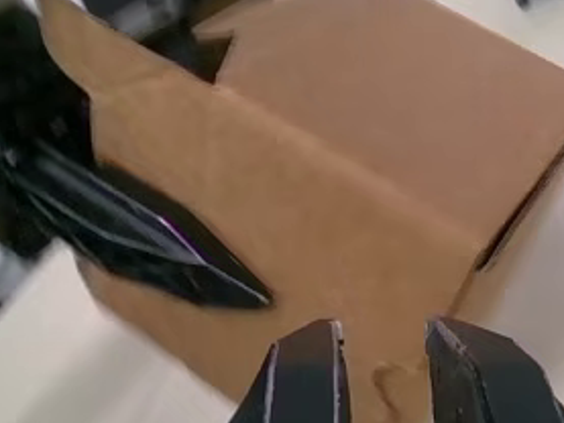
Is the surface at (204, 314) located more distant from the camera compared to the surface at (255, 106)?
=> Yes.
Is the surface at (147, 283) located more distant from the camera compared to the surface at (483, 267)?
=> Yes.
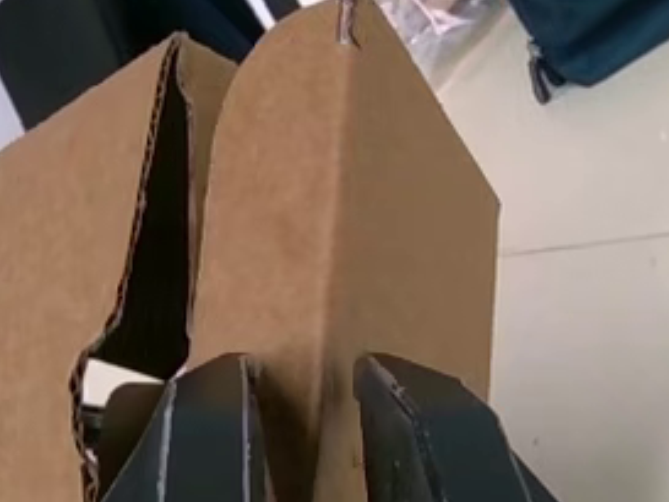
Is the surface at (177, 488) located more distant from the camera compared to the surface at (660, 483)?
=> No.
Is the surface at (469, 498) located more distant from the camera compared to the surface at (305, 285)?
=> No.
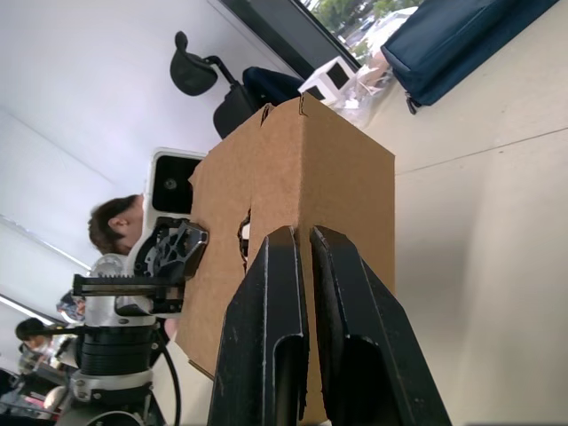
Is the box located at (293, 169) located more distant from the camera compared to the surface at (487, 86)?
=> No.
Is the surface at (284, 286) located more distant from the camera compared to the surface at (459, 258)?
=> No.
